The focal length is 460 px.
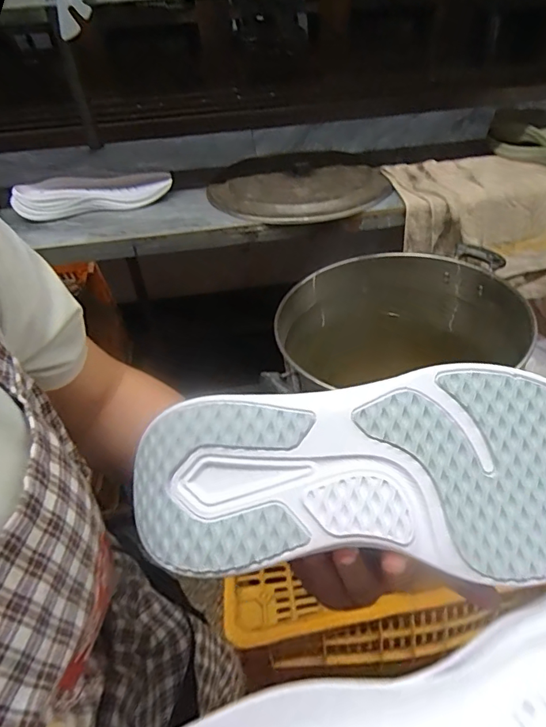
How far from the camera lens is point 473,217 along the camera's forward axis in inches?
32.93

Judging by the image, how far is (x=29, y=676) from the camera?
211mm

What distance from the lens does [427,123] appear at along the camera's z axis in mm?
1262

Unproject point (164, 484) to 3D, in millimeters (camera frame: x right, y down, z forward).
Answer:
(-55, 59, 261)

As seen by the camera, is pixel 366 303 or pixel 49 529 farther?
pixel 366 303

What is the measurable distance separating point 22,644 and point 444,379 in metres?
0.217

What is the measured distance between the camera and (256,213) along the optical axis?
847mm

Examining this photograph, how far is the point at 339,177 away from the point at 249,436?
0.804 metres

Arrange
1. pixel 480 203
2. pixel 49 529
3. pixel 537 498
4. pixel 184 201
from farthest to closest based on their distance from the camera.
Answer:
1. pixel 184 201
2. pixel 480 203
3. pixel 537 498
4. pixel 49 529

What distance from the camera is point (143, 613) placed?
0.430m

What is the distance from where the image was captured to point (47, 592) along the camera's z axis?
0.216 meters

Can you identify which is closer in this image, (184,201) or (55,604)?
(55,604)

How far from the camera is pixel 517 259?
91.3 cm

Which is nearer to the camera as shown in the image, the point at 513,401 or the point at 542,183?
the point at 513,401

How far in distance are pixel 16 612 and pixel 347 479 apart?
0.488 ft

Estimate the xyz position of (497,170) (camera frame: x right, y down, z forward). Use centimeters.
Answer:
(49.4, -42.8, 92.1)

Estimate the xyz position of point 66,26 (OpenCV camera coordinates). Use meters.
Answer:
(-0.283, -0.473, 0.598)

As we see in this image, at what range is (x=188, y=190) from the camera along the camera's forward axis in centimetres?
96.9

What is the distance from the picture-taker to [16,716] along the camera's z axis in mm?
204

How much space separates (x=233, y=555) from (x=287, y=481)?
4.3 centimetres

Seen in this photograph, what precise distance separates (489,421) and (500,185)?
81.0 centimetres

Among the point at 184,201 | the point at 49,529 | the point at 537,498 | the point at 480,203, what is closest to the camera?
the point at 49,529
